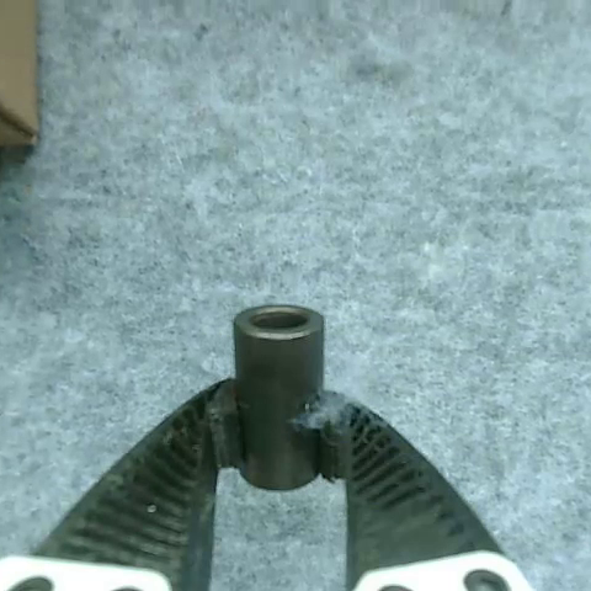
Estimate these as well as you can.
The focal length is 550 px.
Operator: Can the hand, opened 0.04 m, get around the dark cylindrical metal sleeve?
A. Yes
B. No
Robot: A.
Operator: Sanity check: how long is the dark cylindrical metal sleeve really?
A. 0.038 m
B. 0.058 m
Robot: A.
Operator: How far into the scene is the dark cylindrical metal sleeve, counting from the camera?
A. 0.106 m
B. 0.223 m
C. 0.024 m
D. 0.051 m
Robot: A.
